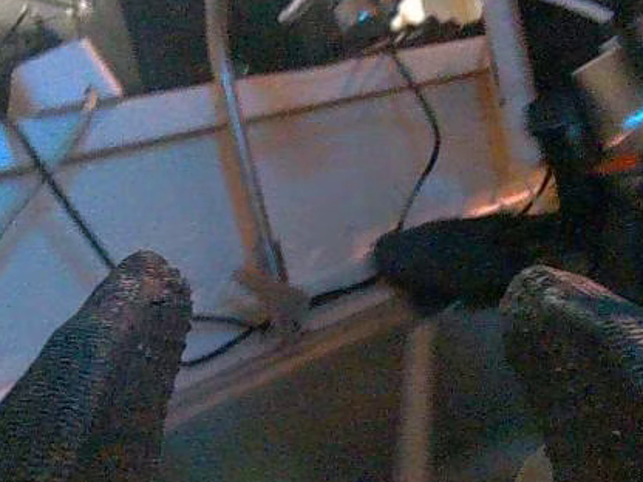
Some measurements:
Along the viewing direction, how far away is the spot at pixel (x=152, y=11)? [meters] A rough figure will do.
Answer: 0.64 meters
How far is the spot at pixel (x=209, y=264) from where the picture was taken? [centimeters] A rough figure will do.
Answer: 58 centimeters
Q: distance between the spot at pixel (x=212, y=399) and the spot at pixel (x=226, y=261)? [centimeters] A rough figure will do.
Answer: 15 centimeters
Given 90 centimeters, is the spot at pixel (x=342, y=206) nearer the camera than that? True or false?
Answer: True
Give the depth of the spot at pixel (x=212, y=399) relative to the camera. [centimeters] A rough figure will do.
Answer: 48 centimeters
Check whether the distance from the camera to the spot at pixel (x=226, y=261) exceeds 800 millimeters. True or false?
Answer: False
